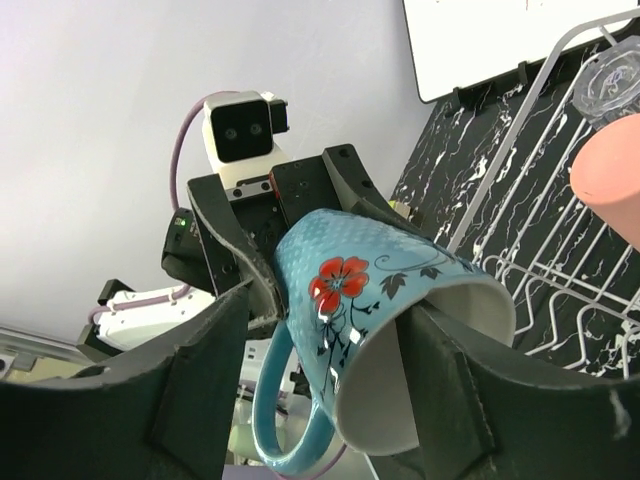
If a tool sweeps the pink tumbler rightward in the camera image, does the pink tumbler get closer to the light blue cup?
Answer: no
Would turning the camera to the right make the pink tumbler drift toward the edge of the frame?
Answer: no
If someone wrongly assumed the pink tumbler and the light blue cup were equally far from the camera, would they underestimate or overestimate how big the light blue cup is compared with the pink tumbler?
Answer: overestimate
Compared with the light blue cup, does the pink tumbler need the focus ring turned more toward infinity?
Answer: yes
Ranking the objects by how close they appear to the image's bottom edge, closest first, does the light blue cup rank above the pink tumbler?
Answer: yes
